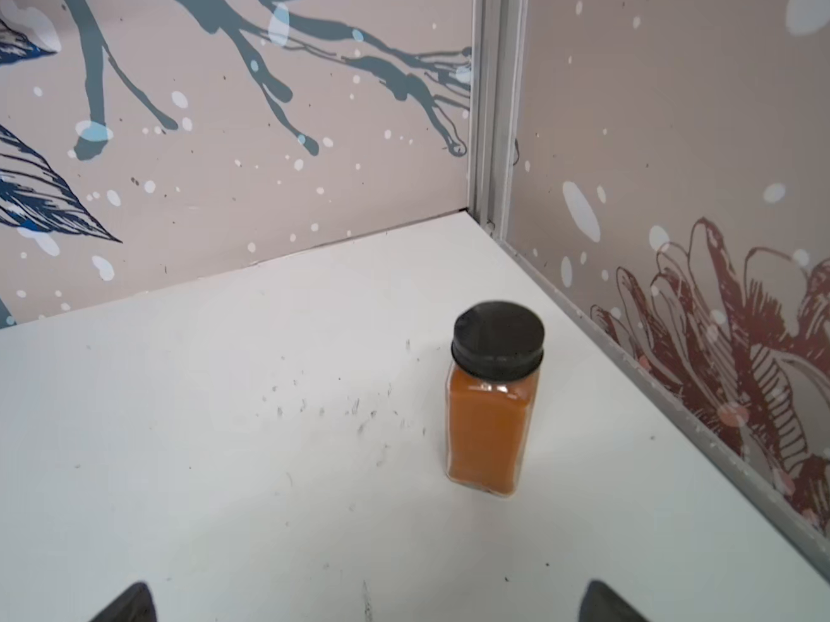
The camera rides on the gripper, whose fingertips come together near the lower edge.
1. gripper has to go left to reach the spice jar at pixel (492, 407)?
No
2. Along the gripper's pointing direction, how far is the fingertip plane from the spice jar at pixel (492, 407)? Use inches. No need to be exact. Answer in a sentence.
Along where the gripper points, the separation between its tips and the spice jar at pixel (492, 407) is 5 in.
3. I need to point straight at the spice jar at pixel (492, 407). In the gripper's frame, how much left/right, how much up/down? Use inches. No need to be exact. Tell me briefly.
Shift 2 in to the right and 1 in down.
